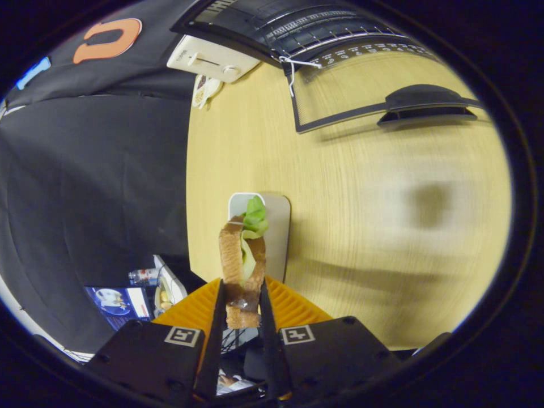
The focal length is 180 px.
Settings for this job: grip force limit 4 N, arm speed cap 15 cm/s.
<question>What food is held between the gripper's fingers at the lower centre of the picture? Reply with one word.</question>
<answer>Sandwich</answer>
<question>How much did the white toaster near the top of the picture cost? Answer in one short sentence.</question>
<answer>I can't tell its price from a photo.</answer>
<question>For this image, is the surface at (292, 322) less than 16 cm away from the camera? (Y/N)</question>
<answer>Y</answer>
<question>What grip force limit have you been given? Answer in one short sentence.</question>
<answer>My grip force limit is 4 N.</answer>
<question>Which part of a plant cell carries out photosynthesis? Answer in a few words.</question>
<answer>The chloroplast</answer>
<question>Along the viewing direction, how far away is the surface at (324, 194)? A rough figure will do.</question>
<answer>20 cm</answer>
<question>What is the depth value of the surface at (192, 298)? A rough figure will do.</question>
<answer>10 cm</answer>
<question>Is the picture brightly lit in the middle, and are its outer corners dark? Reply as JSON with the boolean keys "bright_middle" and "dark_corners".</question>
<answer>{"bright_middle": true, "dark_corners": true}</answer>
